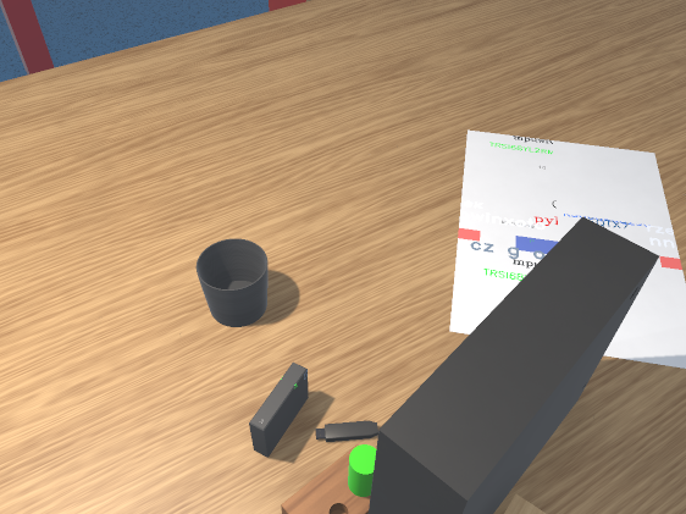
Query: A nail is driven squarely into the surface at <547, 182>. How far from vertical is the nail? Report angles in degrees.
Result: 0
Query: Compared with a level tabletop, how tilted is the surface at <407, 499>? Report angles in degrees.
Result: 90
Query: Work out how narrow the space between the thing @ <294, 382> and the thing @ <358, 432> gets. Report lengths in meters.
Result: 0.02
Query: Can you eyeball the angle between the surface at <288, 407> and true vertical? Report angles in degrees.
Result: 1
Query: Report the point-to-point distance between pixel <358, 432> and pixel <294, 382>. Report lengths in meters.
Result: 0.06
